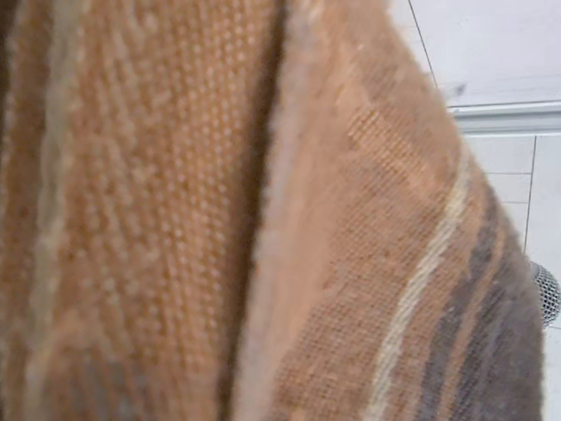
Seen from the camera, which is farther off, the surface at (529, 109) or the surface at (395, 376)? surface at (529, 109)
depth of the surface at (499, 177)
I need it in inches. 32.8
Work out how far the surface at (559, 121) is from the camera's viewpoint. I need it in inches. 31.5
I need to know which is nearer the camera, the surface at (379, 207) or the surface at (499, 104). surface at (379, 207)
